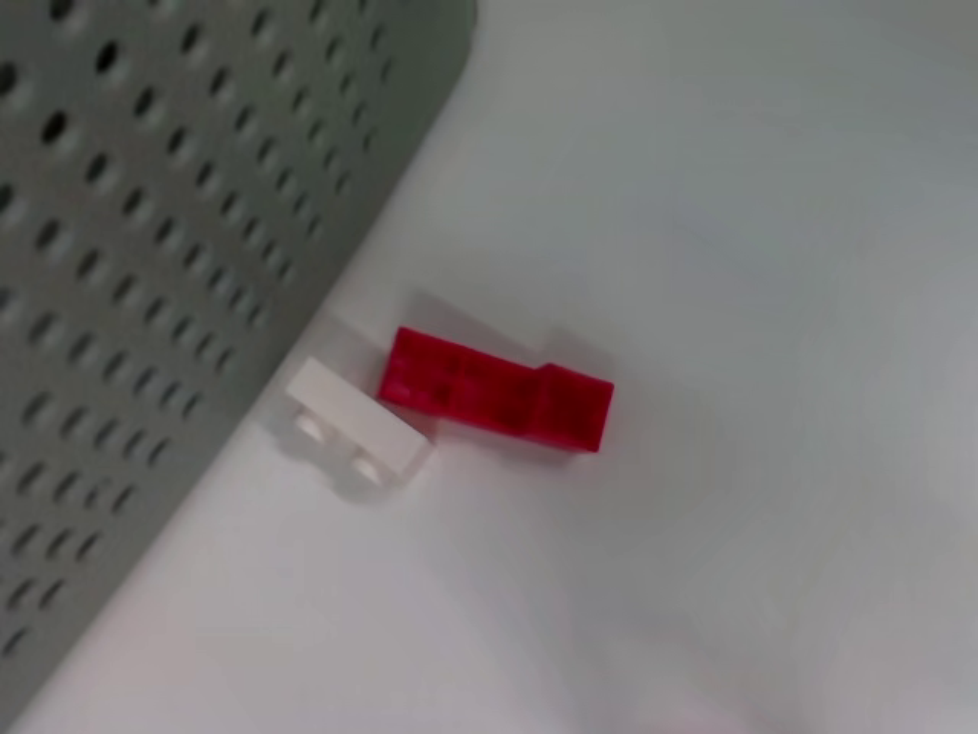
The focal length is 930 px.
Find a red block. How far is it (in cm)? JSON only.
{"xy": [497, 392], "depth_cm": 19.7}
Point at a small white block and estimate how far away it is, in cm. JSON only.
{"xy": [359, 428], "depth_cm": 19.1}
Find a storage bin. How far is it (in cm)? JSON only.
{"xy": [153, 230], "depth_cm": 13.1}
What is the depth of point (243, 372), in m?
0.182
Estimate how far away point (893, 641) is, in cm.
18.8
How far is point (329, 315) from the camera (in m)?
0.211
